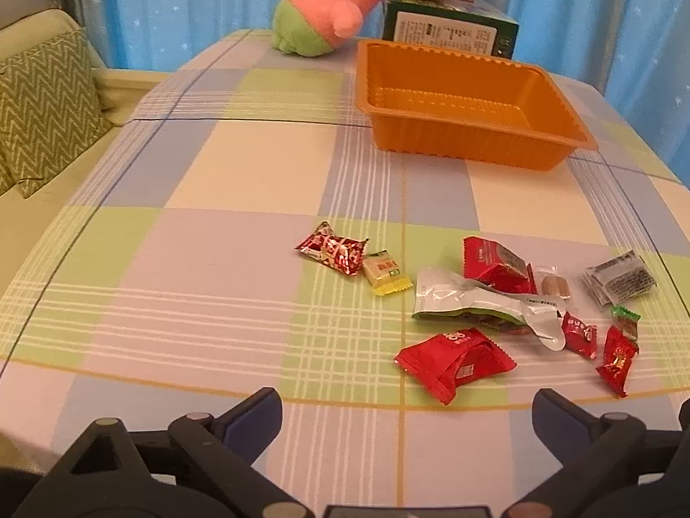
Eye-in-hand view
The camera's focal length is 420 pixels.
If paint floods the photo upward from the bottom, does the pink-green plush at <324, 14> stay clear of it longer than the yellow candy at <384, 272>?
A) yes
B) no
A

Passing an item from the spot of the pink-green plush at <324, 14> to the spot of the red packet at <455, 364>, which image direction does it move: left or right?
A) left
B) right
B

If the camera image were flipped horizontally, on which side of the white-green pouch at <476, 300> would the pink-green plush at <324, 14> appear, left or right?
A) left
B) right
B

